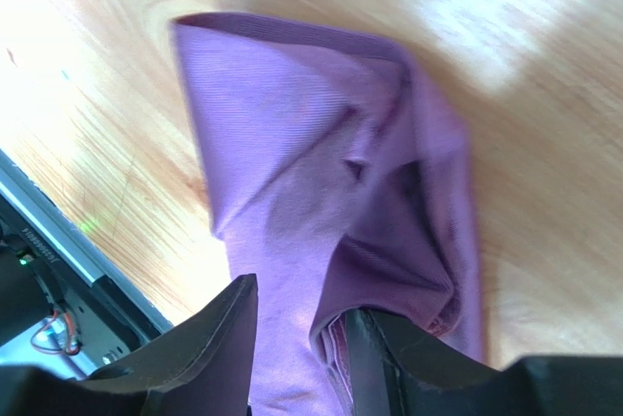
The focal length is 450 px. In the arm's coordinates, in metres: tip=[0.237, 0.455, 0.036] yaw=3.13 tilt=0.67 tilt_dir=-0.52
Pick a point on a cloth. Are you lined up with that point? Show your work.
Cloth: pixel (330, 130)
Going straight down, the gripper lands at: (327, 257)
Offset right in the picture ≈ 0.000 m
Offset up in the picture ≈ 0.047 m
Picture right, in the arm's axes = (cos(yaw), sin(yaw)) = (cos(3.13), sin(3.13)) = (-1.000, 0.012)
Picture up, in the arm's axes = (-sin(yaw), cos(yaw)) = (-0.012, -1.000)
Move = offset right × picture right + offset up × picture up = 0.000 × (-1.000, 0.012) + 0.047 × (-0.012, -1.000) = (-0.001, -0.047) m
New position = tip + move = (0.237, 0.455) + (-0.001, -0.047) = (0.236, 0.408) m
Distance to move = √((-0.001)² + (-0.047)²) = 0.047 m
Lined up (within 0.02 m)? 0.047 ≥ 0.02, so no
